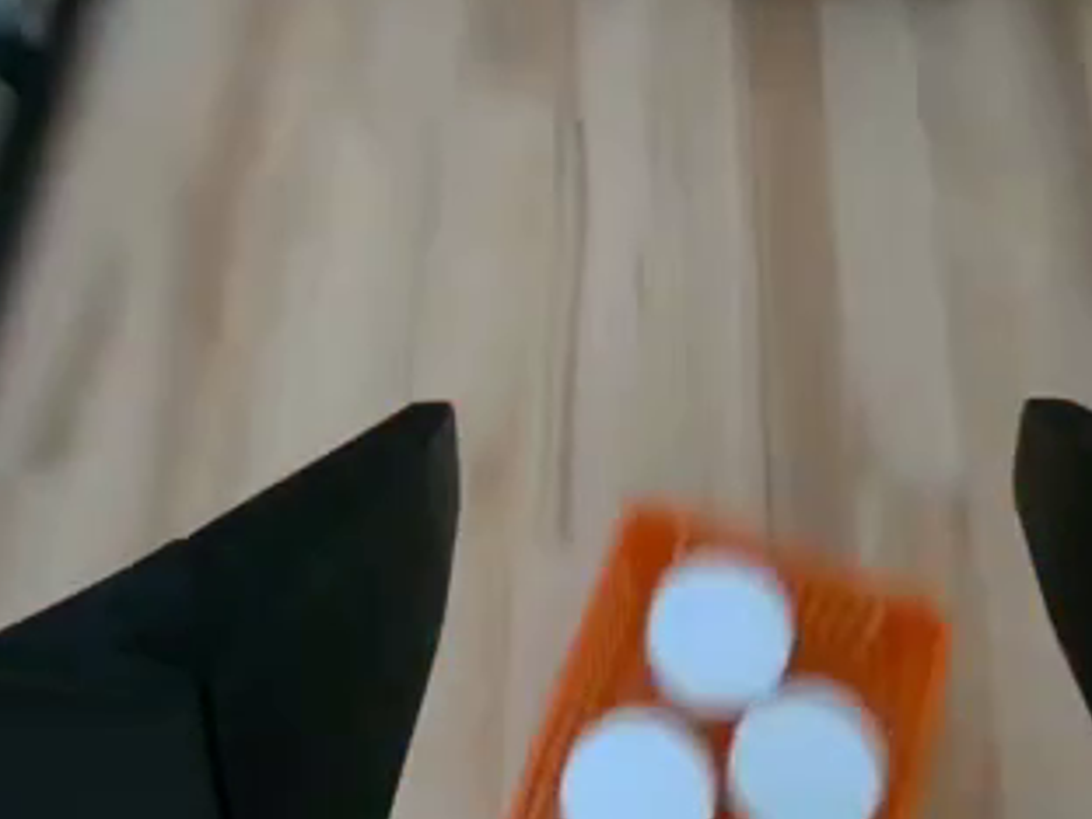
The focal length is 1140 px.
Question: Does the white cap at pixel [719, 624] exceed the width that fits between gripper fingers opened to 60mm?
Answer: No

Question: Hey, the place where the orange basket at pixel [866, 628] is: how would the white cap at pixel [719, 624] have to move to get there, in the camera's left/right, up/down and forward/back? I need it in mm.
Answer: Right: 49mm / down: 9mm / forward: 25mm

